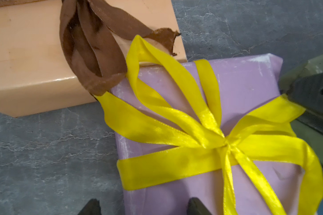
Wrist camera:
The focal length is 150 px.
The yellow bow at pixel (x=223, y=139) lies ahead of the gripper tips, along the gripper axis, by 1.8 cm.
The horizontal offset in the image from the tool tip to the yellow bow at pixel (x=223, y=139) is 5.2 cm right.
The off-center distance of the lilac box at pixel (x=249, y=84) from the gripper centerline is 8.3 cm right.
